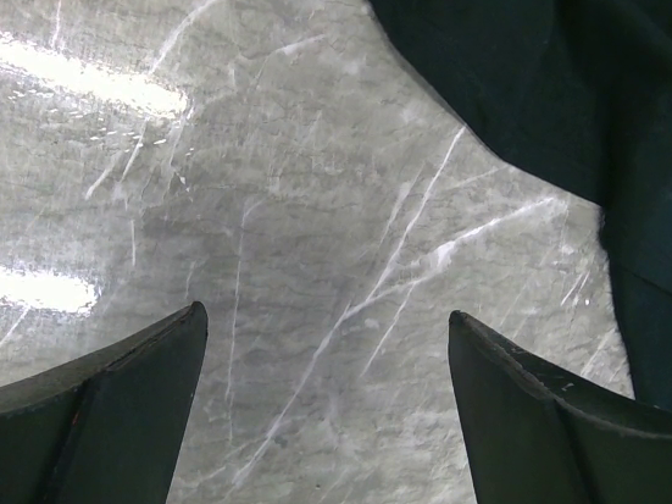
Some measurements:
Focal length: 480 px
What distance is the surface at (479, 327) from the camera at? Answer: 12.6cm.
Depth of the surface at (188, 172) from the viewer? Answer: 21.2cm.
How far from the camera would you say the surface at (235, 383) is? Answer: 23.8cm.
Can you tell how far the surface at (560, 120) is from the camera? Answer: 27.6cm.
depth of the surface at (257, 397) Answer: 24.3cm.
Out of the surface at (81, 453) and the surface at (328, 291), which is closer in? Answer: The surface at (81, 453).
